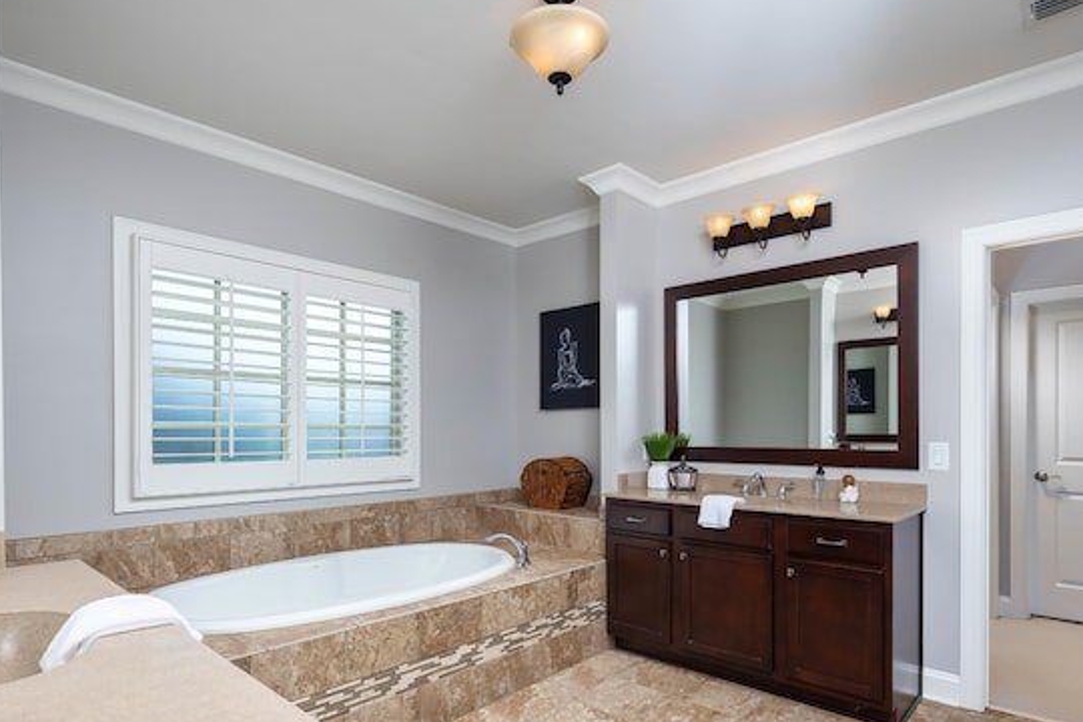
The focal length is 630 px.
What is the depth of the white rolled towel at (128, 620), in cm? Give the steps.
Edges: (38, 666), (201, 633)
Real span ~ 31.3 cm
Apparent span = sqrt((201 - 38)**2 + (666 - 633)**2) = 166 px
Depth = focal length * real span / apparent span = 630 * 31.3 / 166 = 118.8 cm
